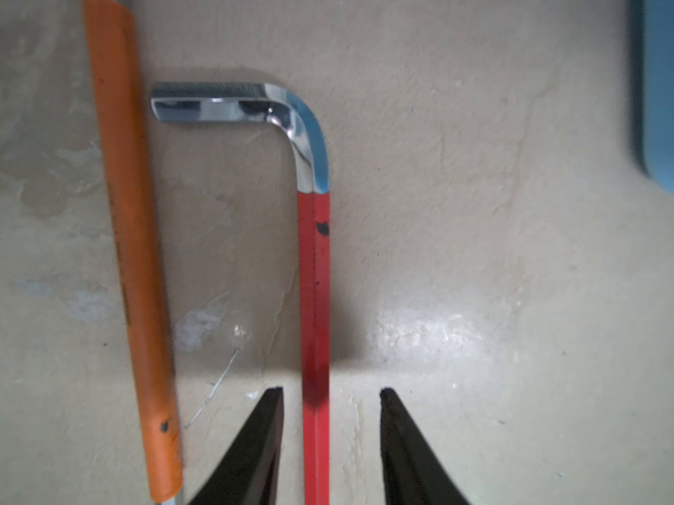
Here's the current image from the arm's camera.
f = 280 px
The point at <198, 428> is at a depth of 0.12 metres.
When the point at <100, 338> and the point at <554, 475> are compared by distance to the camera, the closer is the point at <100, 338>.
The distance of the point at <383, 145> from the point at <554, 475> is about 0.16 metres.
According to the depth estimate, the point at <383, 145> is 0.09 metres from the camera.
